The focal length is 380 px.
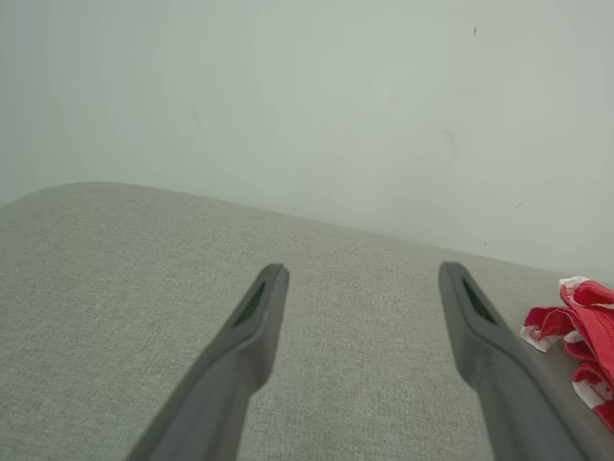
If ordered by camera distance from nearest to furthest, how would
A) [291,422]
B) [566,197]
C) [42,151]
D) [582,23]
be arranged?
[291,422]
[582,23]
[566,197]
[42,151]

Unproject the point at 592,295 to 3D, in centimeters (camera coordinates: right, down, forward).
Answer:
(19.0, 4.4, 23.0)

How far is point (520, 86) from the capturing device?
49.5 centimetres

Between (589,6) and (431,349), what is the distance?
1.661 feet

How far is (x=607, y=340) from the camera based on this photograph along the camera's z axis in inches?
8.08

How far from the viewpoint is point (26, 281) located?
277 millimetres

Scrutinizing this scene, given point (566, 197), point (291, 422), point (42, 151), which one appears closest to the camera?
point (291, 422)

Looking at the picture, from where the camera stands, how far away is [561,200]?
0.56 m

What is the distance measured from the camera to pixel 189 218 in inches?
14.66

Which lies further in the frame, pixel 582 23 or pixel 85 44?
pixel 85 44

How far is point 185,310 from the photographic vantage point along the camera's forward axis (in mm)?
263

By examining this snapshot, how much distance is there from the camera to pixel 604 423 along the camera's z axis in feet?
0.70

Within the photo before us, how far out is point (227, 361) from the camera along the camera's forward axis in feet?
0.24

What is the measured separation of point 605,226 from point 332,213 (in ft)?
1.51

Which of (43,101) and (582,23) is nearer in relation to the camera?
(582,23)

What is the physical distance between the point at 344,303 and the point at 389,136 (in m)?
0.36

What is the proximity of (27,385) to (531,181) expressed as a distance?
628 mm

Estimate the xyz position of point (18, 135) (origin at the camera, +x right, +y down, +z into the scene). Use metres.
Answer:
(-0.486, -0.162, 0.673)

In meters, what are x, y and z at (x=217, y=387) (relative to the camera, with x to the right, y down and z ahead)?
(-0.015, 0.027, 0.069)

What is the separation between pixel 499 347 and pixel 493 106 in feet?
1.78

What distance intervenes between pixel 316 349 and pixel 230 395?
0.591ft

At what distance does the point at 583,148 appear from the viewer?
1.704 ft

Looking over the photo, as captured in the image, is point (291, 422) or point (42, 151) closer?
point (291, 422)
